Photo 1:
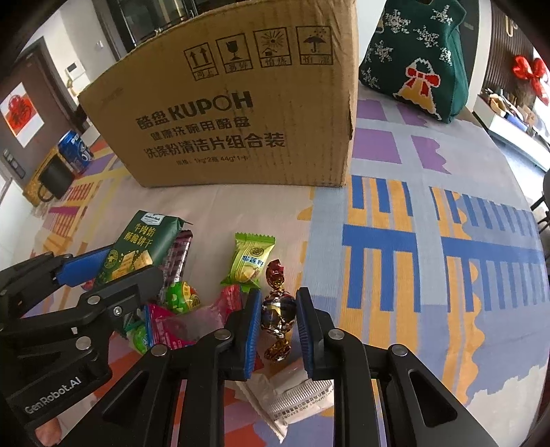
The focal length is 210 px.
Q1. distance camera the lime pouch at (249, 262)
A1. about 13.9 centimeters

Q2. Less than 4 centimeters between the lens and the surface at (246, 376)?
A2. no

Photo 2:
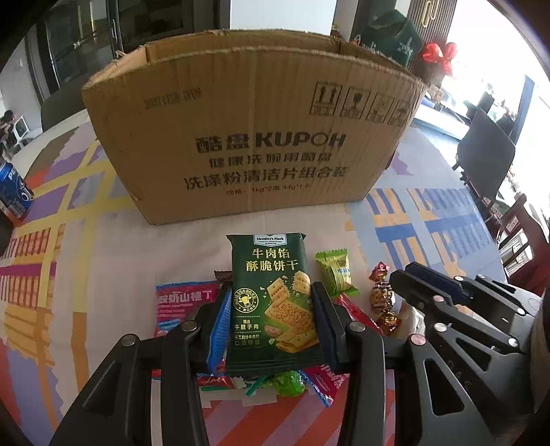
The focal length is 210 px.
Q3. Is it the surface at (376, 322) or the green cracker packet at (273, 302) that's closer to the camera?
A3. the green cracker packet at (273, 302)

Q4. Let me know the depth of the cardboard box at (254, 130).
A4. about 12.0 centimeters

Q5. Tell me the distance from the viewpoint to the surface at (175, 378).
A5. about 4.9 centimeters

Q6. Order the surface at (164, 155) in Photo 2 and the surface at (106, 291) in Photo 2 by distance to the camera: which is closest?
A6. the surface at (164, 155) in Photo 2

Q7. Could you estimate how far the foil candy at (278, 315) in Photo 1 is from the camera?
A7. about 10.8 centimeters

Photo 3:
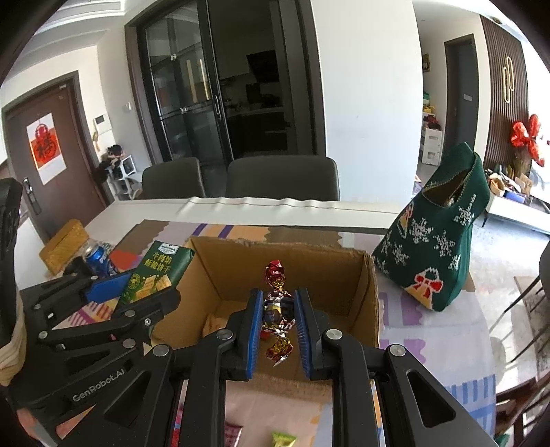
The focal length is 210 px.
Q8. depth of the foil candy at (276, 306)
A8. about 11.4 centimeters

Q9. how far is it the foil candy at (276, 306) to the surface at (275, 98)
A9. about 363.9 centimeters

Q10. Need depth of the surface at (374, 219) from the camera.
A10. about 51.0 centimeters

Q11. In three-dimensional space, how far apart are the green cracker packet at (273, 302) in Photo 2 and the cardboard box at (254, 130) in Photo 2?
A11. about 10.1 centimeters

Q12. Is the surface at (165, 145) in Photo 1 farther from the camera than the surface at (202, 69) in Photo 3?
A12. no

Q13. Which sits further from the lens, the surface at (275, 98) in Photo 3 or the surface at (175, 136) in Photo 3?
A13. the surface at (275, 98) in Photo 3

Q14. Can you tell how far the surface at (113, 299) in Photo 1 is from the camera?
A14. about 7.7 centimeters

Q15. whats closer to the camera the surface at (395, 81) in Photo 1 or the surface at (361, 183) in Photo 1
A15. the surface at (361, 183) in Photo 1

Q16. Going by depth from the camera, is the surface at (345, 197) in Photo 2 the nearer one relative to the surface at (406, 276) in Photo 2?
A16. no

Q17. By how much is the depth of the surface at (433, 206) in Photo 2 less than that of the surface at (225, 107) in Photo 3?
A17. 108.9 centimeters

